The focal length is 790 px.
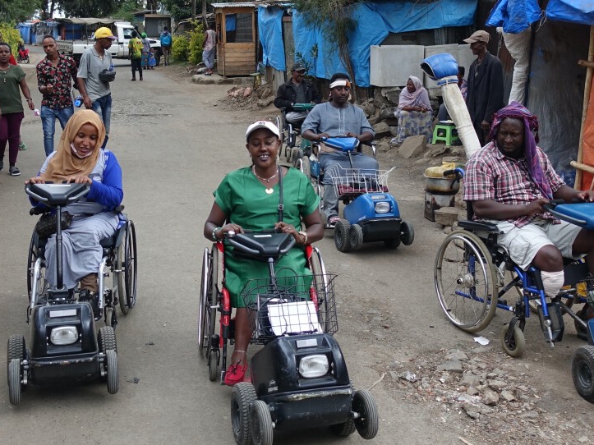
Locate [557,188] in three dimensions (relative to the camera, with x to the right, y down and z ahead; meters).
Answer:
(1.89, -0.25, 5.69)

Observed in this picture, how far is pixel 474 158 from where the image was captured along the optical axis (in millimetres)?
5515

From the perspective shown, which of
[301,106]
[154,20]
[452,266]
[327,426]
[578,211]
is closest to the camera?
[327,426]

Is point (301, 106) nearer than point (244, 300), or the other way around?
point (244, 300)

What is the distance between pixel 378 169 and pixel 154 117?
10482mm

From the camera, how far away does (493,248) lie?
542 cm

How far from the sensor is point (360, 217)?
7.74 meters

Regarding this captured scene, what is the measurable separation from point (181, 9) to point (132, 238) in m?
32.9

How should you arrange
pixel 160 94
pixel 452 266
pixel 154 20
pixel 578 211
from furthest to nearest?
pixel 154 20 → pixel 160 94 → pixel 452 266 → pixel 578 211

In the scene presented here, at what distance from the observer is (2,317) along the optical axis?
5801 millimetres

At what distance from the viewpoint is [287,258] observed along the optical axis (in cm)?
458

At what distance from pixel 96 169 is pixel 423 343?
8.39 feet

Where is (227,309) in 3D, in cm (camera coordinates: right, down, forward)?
(-39, 49, 445)

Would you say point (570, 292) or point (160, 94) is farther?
point (160, 94)

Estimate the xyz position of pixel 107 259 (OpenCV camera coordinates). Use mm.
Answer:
(-1229, 243, 5114)

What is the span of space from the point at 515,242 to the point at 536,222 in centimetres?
35

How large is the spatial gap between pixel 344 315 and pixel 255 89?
670 inches

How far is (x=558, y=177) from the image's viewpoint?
18.8 feet

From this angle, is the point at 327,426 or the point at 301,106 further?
the point at 301,106

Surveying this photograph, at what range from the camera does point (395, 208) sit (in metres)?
7.81

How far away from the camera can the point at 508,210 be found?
5336mm

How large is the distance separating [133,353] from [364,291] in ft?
7.42

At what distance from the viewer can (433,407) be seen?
4593mm
